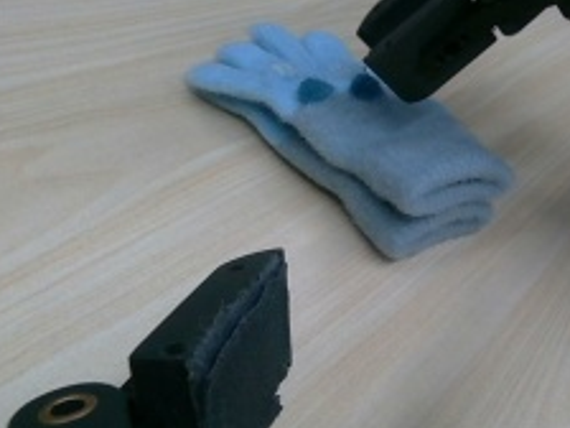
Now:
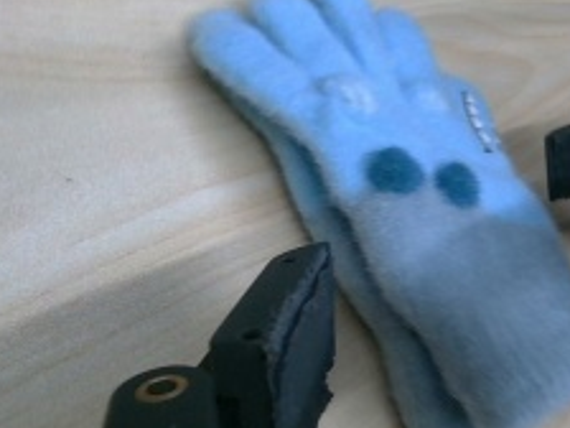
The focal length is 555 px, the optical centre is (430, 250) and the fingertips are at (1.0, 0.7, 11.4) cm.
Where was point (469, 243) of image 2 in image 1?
[377, 125]
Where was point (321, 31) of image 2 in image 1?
[259, 52]
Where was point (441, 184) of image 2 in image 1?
[354, 94]
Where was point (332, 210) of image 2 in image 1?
[284, 127]
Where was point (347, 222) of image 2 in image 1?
[294, 129]
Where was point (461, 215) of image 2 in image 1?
[370, 104]
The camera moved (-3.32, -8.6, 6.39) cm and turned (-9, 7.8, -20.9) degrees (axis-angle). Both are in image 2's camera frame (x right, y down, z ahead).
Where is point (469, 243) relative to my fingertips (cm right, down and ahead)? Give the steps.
In image 1: (377, 125)
Lens distortion: small
Corrected for the turn = (377, 125) rotated by (9, -7.8, 20.9) degrees = (365, 2)
Disparity in y = 2 - 243 = -241 px
Pixels from centre = 2 - 250 = -248 px
Depth = (focal length * move down - pixels from centre * move ahead) / disparity = (555 * (-8.6) - (-248) * 6.39) / (-241) = (-4773 - (-1584.72)) / (-241) = -3188.28 / (-241) = 13.2 cm
Right of the camera = (x - centre x) * depth / focal length = (469 - 430) * 13.2 / 555 = 0.9 cm
Down from the camera = (y - centre y) * depth / focal length = (243 - 250) * 13.2 / 555 = -0.2 cm
From the fingertips = (right, down, depth) - fingertips = (0.9, -0.2, 13.2) - (1.0, 0.7, 11.4) = (-0.1, -0.9, 1.8) cm
Is that point where the fingertips would close? no
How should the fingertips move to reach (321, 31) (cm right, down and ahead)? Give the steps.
In image 1: (259, 52)
Lens distortion: small
Corrected for the turn = (259, 52) rotated by (9, -7.8, 20.9) degrees = (267, -134)
Disparity in y = -134 - 31 = -165 px
Pixels from centre = -134 - 250 = -384 px
Depth = (focal length * move down - pixels from centre * move ahead) / disparity = (555 * (-8.6) - (-384) * 6.39) / (-165) = (-4773 - (-2453.76)) / (-165) = -2319.24 / (-165) = 14.1 cm
Right of the camera = (x - centre x) * depth / focal length = (321 - 430) * 14.1 / 555 = -2.8 cm
Down from the camera = (y - centre y) * depth / focal length = (31 - 250) * 14.1 / 555 = -5.6 cm
From the fingertips = (right, down, depth) - fingertips = (-2.8, -5.6, 14.1) - (1.0, 0.7, 11.4) = (-3.8, -6.3, 2.7) cm
Is that point where the fingertips would close? no
